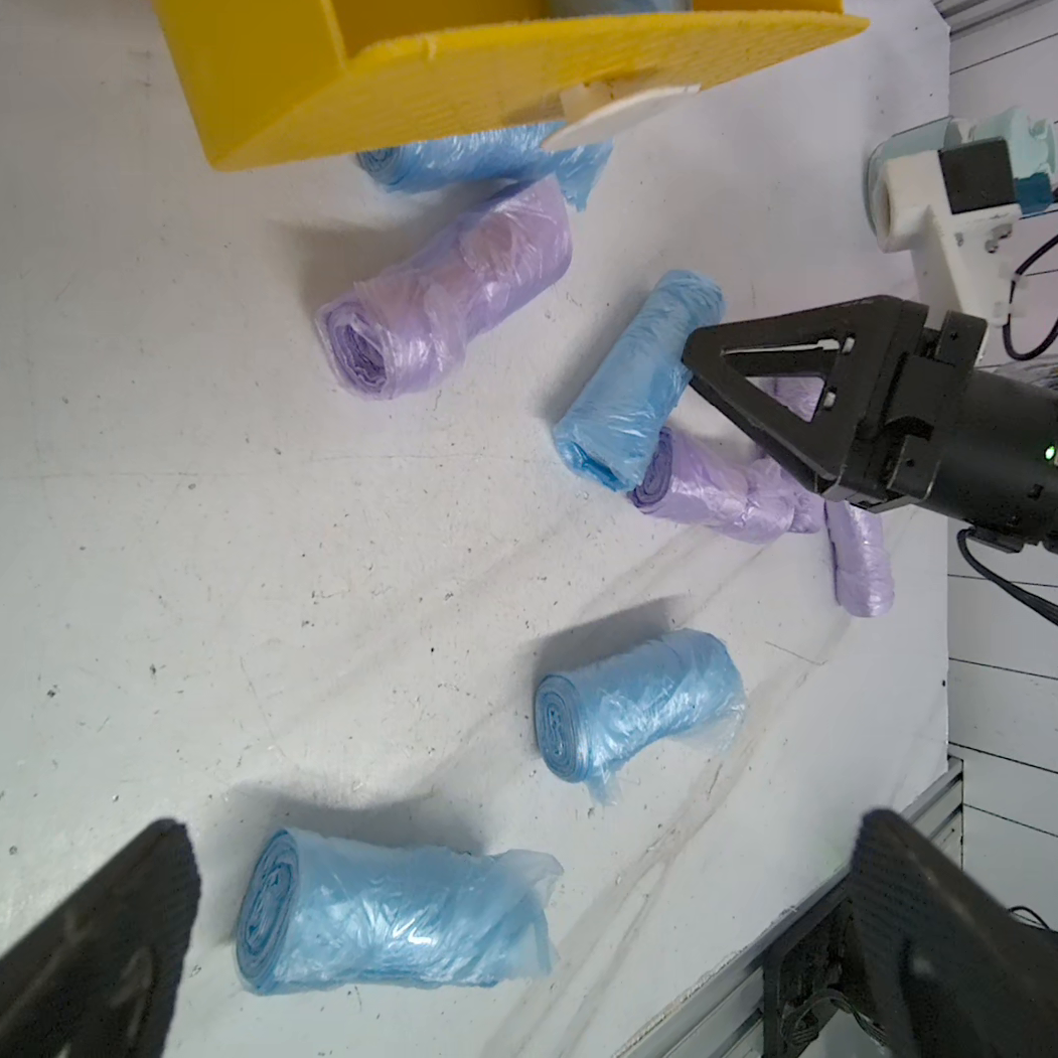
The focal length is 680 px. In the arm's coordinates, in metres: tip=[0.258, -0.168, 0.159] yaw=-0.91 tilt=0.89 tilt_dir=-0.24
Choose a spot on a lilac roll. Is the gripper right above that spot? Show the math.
Lilac roll: pixel (397, 330)
Where the gripper would land: (167, 654)
Offset right in the picture ≈ 0.054 m
Offset up in the picture ≈ 0.090 m
Picture right, in the arm's axes = (cos(yaw), sin(yaw)) = (cos(-0.91), sin(-0.91)) = (0.614, -0.790)
Picture up, in the arm's axes = (-sin(yaw), cos(yaw)) = (0.790, 0.614)
Move = offset right × picture right + offset up × picture up = 0.054 × (0.614, -0.790) + 0.090 × (0.790, 0.614) = (0.104, 0.013) m
Target = tip + move = (0.258, -0.168) + (0.104, 0.013) = (0.362, -0.155) m
Distance to move = √(0.104² + 0.013²) = 0.105 m
Lined up (within 0.02 m)? 0.105 ≥ 0.02, so no
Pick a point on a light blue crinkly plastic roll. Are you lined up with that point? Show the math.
Light blue crinkly plastic roll: pixel (658, 691)
Where the gripper would land: (167, 654)
Offset right in the picture ≈ 0.192 m
Offset up in the picture ≈ -0.039 m
Picture right, in the arm's axes = (cos(yaw), sin(yaw)) = (cos(-0.91), sin(-0.91)) = (0.614, -0.790)
Picture up, in the arm's axes = (-sin(yaw), cos(yaw)) = (0.790, 0.614)
Move = offset right × picture right + offset up × picture up = 0.192 × (0.614, -0.790) + (-0.039) × (0.790, 0.614) = (0.087, -0.176) m
Target = tip + move = (0.258, -0.168) + (0.087, -0.176) = (0.345, -0.344) m
Distance to move = √(0.087² + (-0.176)²) = 0.196 m
Lined up (within 0.02 m)? 0.196 ≥ 0.02, so no
